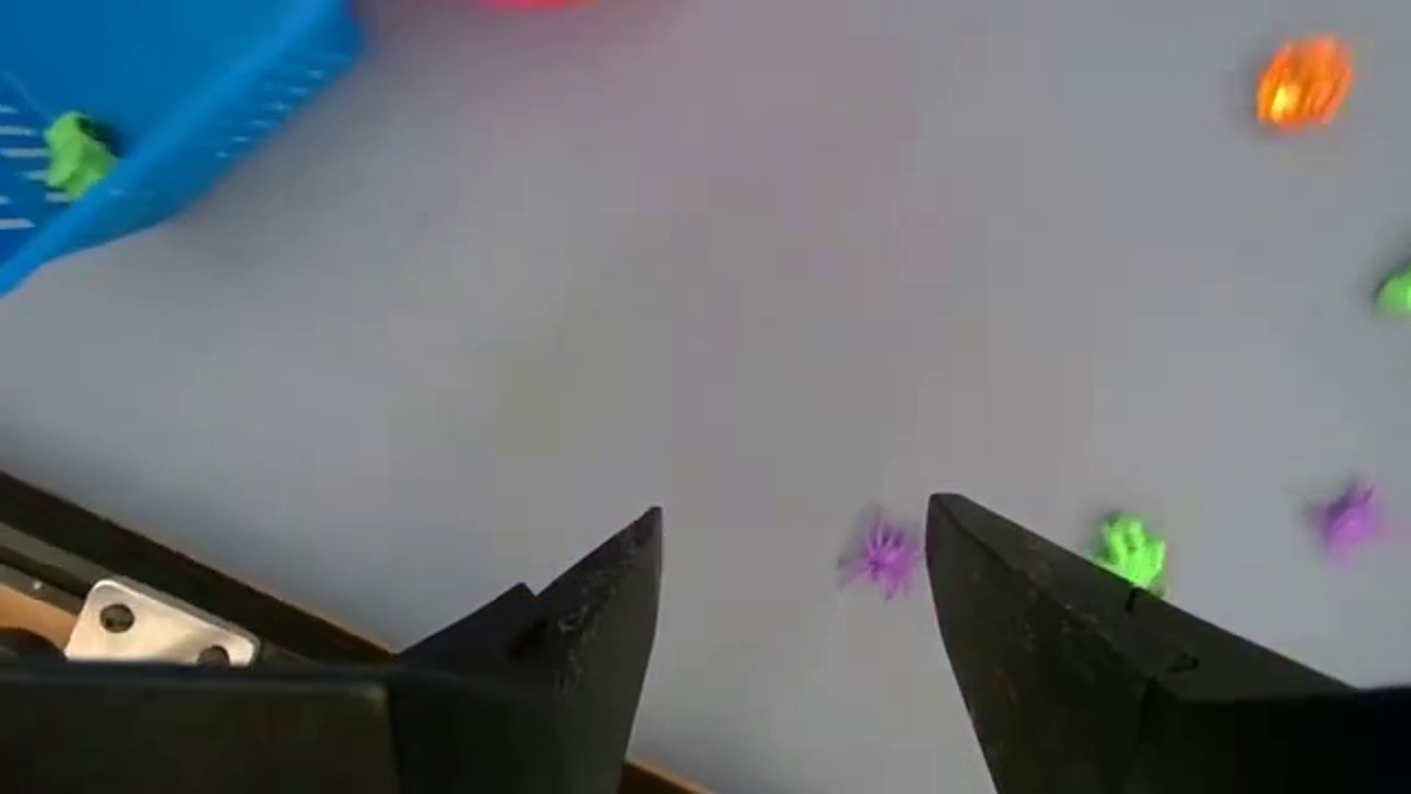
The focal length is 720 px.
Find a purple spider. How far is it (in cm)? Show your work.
Pixel: (885, 561)
Endpoints: (872, 580), (902, 523)
Apparent span = √((902 − 872)² + (580 − 523)²) = 64 px
True span ≈ 2.3 cm
Depth = focal length × true span ÷ apparent span = 720 × 2.3 ÷ 64 = 25.9 cm
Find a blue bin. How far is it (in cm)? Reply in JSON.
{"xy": [188, 73], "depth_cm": 20.1}
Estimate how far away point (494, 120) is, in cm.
21.0
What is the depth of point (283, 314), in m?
0.219
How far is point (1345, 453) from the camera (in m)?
0.254
